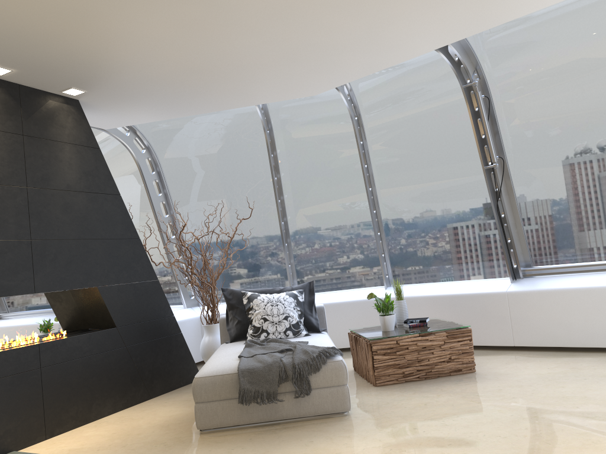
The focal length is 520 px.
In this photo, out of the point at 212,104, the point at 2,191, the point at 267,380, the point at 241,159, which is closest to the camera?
the point at 267,380

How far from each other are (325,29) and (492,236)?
3269mm

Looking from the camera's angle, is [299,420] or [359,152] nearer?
[299,420]

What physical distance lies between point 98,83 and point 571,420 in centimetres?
440

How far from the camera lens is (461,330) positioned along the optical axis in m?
4.78

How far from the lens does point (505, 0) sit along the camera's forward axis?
3842 mm

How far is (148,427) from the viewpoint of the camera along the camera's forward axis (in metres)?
4.18

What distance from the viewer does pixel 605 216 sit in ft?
17.2

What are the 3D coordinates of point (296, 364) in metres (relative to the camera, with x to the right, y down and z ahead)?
(-0.05, 1.01, 3.86)

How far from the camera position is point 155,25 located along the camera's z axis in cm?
362

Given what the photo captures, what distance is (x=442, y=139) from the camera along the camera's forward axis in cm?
601

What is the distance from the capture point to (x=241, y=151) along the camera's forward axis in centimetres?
683

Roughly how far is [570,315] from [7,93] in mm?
5451

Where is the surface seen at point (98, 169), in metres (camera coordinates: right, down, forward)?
(-1.94, -0.55, 4.97)

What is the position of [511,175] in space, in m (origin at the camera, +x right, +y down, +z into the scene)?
(2.25, -0.56, 5.67)

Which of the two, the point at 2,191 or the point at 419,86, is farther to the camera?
the point at 419,86

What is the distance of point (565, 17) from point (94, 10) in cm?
400

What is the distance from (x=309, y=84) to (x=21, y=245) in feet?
9.70

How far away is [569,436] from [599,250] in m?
2.96

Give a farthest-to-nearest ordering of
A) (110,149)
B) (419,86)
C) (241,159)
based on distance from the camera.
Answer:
(241,159) > (110,149) > (419,86)

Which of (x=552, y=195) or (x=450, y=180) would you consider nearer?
(x=552, y=195)

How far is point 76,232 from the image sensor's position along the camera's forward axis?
466 cm

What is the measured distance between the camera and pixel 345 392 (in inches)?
153
